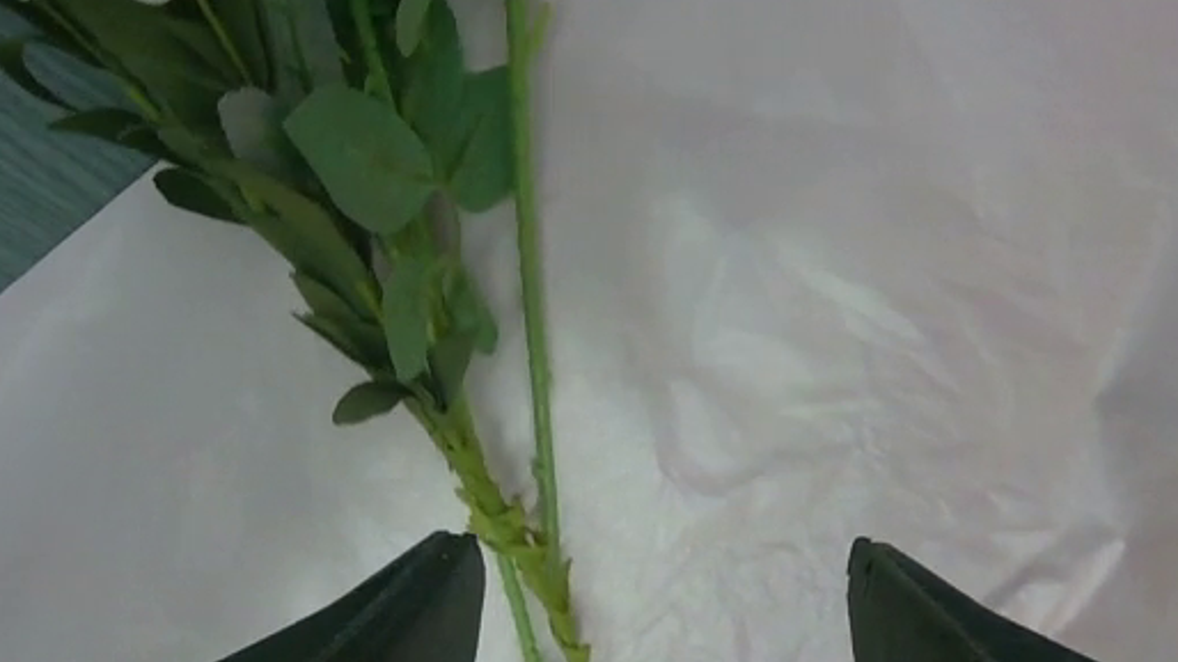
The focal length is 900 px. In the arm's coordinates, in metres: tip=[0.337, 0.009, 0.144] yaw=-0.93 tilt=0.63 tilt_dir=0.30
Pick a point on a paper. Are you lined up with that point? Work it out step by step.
Paper: pixel (979, 225)
Where the gripper would land if lowered vertically: (562, 388)
Offset right in the picture ≈ 0.134 m
Offset up in the picture ≈ 0.047 m
Picture right, in the arm's axes = (cos(yaw), sin(yaw)) = (cos(-0.93), sin(-0.93)) = (0.598, -0.802)
Picture up, in the arm's axes = (-sin(yaw), cos(yaw)) = (0.802, 0.598)
Move = offset right · picture right + offset up · picture up = 0.134 · (0.598, -0.802) + 0.047 · (0.802, 0.598) = (0.118, -0.079) m
New position = tip + move = (0.337, 0.009) + (0.118, -0.079) = (0.455, -0.070) m
Distance to move = √(0.118² + (-0.079)²) = 0.142 m
Lined up (within 0.02 m)? 0.142 ≥ 0.02, so no
